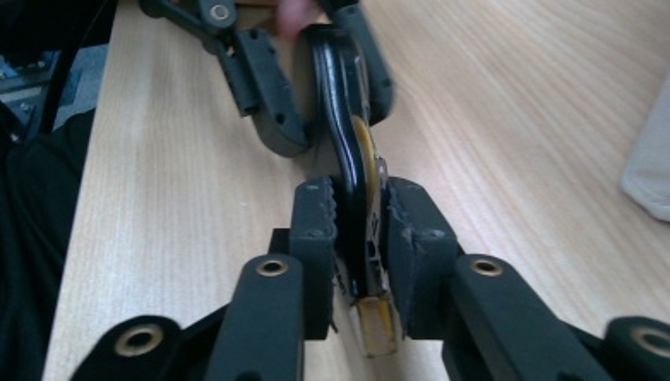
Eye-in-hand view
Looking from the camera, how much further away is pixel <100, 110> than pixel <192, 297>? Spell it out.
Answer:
fifty-six millimetres
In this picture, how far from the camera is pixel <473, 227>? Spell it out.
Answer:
one hundred twenty-five millimetres
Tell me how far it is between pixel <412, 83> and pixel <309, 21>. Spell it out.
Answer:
fifty-six millimetres
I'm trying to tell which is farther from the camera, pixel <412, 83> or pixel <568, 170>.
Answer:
pixel <412, 83>
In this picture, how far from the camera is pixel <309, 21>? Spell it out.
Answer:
one hundred forty-one millimetres
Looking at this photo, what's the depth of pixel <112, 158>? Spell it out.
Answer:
one hundred fifty-three millimetres
